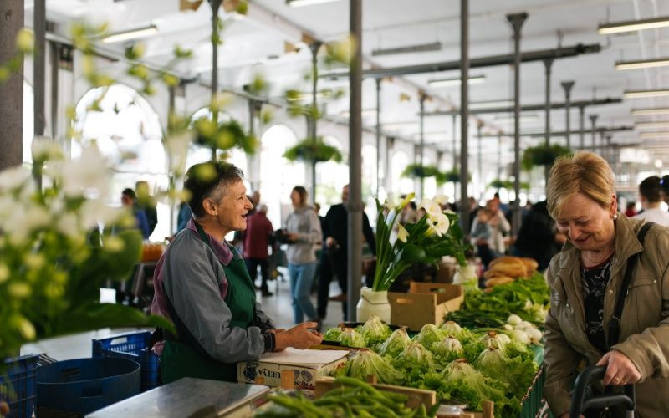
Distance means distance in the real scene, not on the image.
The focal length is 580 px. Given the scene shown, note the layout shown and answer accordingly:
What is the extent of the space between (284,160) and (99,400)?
8.97m

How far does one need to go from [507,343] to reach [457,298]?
105cm

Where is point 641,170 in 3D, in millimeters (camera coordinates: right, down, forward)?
(15120, -1872, 28672)

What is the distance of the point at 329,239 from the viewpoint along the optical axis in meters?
6.42

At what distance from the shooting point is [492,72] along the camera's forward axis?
45.4ft

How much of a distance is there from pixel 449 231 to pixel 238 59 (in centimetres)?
919

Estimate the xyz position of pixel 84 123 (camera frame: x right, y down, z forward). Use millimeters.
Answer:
(-355, -122, 829)

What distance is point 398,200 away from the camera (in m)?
3.36

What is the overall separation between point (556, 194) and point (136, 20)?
8.82 meters

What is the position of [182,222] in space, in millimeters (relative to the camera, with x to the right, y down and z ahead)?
(-1763, 160, 6770)

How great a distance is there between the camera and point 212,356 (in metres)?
1.98

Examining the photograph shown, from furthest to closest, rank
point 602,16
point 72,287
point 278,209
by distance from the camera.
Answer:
1. point 278,209
2. point 602,16
3. point 72,287

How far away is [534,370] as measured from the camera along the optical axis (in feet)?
6.74

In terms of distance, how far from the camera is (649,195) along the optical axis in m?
4.43

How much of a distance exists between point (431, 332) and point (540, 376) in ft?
2.19

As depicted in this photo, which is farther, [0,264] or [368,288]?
[368,288]

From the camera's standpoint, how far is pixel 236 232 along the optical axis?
412 inches

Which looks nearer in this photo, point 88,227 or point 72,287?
point 88,227

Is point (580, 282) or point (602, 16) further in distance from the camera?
point (602, 16)

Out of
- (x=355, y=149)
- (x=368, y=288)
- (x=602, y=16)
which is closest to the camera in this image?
(x=368, y=288)

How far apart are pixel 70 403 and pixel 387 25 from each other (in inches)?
365

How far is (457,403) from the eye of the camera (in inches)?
66.9

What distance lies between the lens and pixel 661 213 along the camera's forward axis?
4.39 metres
